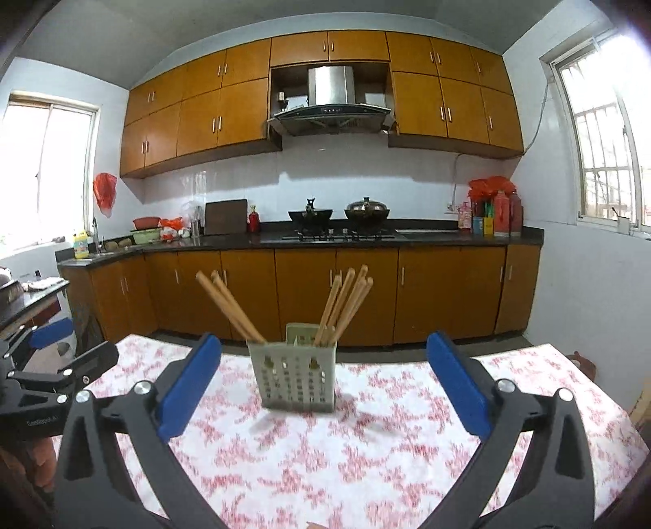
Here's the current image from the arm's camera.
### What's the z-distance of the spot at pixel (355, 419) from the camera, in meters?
Maybe 0.353 meters.

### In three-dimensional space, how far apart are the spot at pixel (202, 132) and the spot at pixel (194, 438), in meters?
Close to 1.986 meters.

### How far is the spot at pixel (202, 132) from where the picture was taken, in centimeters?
157.4 centimeters.

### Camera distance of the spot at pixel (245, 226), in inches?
I'd estimate 79.6 inches.

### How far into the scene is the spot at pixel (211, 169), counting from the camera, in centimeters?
Around 200.9 centimeters.

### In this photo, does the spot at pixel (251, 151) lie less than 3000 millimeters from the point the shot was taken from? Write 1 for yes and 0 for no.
1

